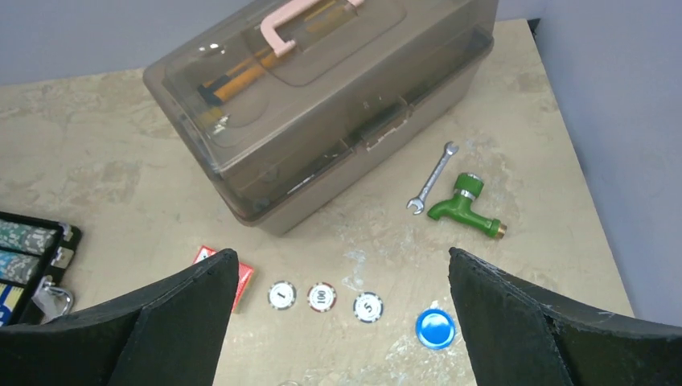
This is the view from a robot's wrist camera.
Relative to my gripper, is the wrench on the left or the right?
right
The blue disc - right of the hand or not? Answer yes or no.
yes
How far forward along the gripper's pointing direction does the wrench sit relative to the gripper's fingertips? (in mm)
306 mm
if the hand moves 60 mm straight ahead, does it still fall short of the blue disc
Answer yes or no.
yes
